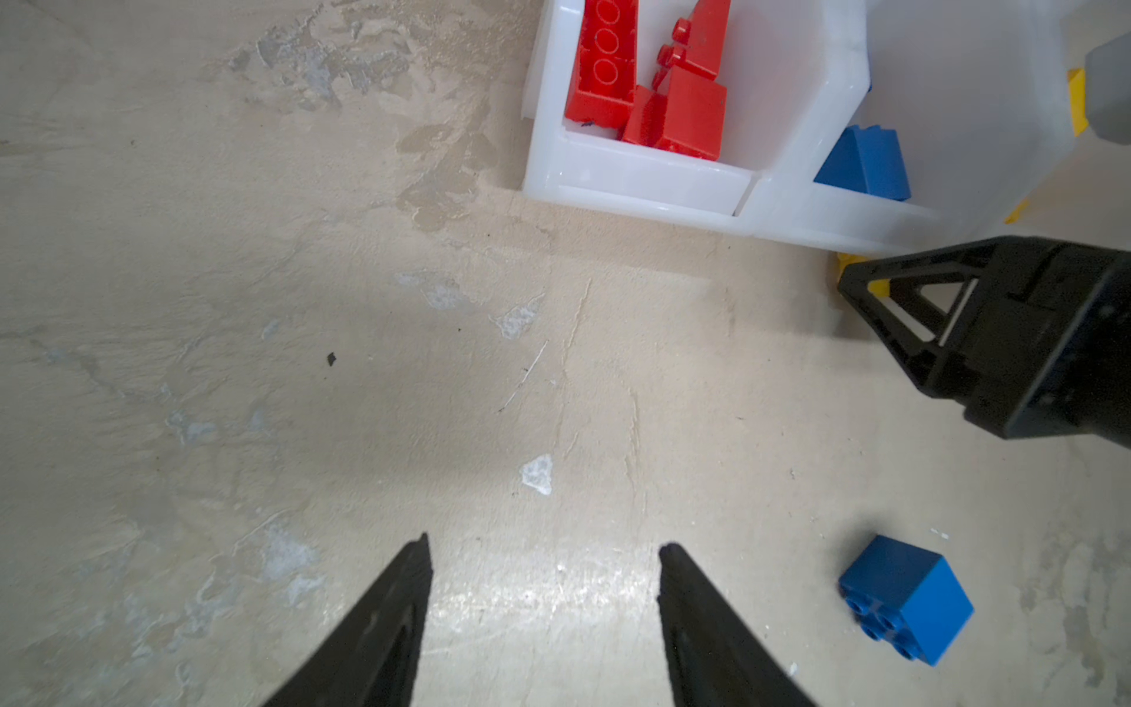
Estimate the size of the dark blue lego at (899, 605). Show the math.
Actual span ≈ 5.3 cm
Edge pixels: (875, 639), (937, 553)
Apparent span = √((937 - 875)² + (639 - 553)²) = 106 px
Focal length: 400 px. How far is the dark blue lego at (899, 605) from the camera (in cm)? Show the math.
Distance = focal length × actual span / apparent span = 400 × 5.3 / 106 = 20.0 cm
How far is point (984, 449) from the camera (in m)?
0.259
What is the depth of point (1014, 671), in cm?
24.1
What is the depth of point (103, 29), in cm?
17.3
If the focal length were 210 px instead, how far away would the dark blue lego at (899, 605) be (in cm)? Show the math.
Distance = focal length × actual span / apparent span = 210 × 5.3 / 106 = 10.5 cm
